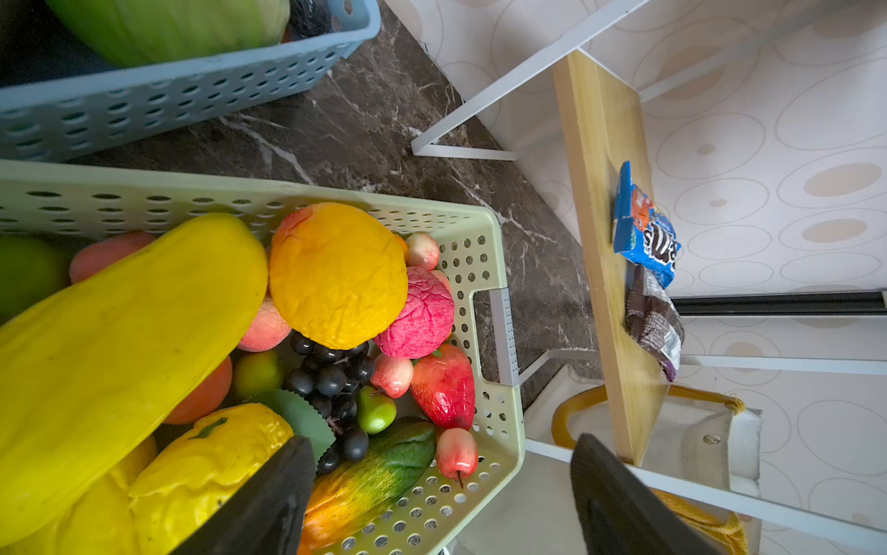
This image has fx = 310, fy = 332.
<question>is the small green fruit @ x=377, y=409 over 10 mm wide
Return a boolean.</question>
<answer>true</answer>
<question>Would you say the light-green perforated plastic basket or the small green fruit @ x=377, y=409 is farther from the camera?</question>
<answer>the small green fruit</answer>
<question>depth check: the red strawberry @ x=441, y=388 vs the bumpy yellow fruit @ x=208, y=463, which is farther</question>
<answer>the red strawberry</answer>
